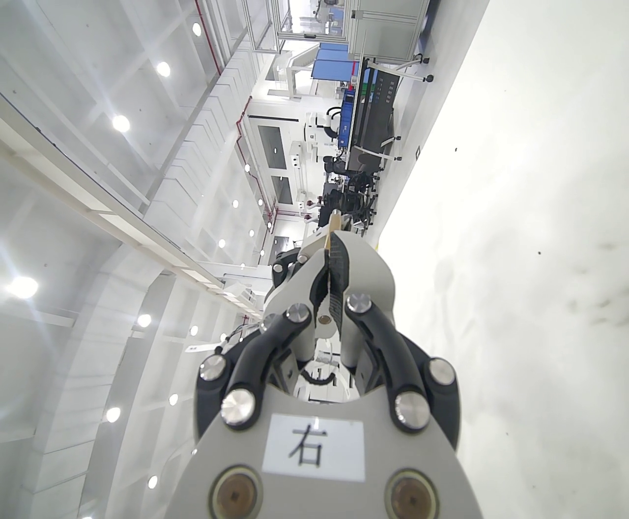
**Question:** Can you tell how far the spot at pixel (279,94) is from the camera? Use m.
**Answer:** 5.580 m

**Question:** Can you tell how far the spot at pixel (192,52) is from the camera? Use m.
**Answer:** 4.194 m

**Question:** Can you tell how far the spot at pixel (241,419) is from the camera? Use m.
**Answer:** 0.053 m

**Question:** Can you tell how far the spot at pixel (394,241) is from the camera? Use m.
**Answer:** 0.529 m

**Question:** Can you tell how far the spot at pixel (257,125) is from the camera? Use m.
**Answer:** 5.960 m

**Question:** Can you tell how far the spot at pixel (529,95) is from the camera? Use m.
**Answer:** 0.172 m

